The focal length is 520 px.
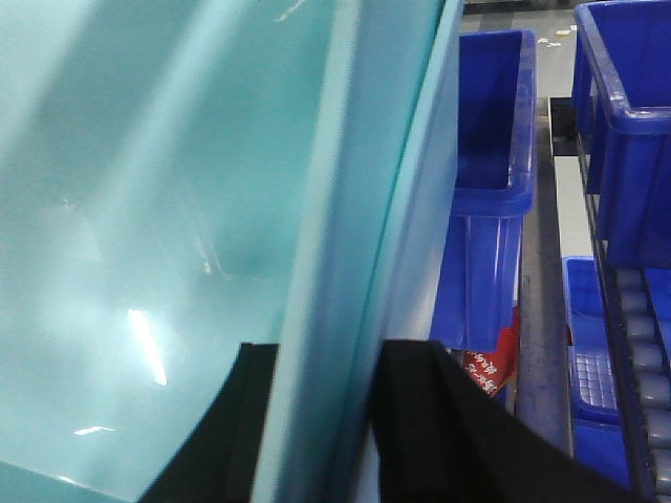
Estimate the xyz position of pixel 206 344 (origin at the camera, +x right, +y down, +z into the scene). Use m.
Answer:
(-0.057, 0.048, 0.227)

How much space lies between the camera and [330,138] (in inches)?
3.46

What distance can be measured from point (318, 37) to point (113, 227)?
4.98 inches

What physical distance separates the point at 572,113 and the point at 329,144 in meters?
0.789

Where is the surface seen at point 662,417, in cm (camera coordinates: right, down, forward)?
(24.8, 13.9, 39.4)

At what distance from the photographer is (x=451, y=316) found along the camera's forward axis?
46.5 cm

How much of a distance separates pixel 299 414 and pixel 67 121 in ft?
0.674

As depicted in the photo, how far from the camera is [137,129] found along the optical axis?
0.743ft

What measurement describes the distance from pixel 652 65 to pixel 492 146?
0.779 ft

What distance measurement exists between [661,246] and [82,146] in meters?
0.496

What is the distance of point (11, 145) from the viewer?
0.759ft

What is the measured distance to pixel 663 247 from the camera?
0.486 m

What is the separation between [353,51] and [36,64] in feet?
0.672

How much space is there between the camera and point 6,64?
0.231 m

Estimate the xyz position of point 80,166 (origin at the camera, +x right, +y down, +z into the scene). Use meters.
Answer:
(-0.111, -0.030, 0.226)

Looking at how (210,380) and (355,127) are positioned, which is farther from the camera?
(210,380)

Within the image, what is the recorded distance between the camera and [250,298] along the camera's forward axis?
22.6 centimetres

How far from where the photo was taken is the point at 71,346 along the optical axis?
0.228 metres

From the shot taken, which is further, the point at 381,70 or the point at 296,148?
the point at 296,148

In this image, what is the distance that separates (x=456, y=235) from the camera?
39.9cm

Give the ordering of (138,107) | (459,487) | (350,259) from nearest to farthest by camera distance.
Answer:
(459,487) < (350,259) < (138,107)

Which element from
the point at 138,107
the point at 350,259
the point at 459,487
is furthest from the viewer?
the point at 138,107
